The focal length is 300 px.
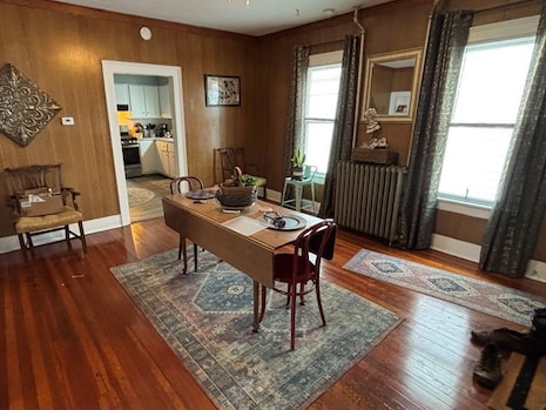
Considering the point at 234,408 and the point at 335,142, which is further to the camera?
the point at 335,142

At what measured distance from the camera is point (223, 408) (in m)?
1.52

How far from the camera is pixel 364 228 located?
12.0ft

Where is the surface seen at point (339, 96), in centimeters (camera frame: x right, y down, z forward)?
(78, -130, 374)

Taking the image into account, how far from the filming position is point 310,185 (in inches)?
172

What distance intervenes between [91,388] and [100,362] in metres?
0.18

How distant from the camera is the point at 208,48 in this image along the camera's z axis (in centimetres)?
419

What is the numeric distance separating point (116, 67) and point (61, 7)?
0.73m

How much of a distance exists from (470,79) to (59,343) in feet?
13.0

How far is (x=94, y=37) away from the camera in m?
3.19

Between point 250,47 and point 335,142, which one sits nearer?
point 335,142

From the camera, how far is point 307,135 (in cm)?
443

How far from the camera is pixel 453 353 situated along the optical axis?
78.3 inches

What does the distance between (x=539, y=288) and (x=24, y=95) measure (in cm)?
501

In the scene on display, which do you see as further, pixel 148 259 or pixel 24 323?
pixel 148 259

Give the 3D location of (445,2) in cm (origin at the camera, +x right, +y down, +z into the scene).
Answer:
(154, -184, 292)

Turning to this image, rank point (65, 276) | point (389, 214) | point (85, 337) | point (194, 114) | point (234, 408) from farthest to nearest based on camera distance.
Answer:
point (194, 114) → point (389, 214) → point (65, 276) → point (85, 337) → point (234, 408)

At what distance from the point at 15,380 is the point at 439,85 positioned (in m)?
3.88

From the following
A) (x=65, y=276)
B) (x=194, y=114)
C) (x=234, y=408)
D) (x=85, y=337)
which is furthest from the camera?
(x=194, y=114)

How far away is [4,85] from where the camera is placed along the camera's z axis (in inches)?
107

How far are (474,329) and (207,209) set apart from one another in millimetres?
2019

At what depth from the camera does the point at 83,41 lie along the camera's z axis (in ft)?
10.3

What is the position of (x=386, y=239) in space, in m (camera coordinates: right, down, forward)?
(1.24, 0.37, 3.54)
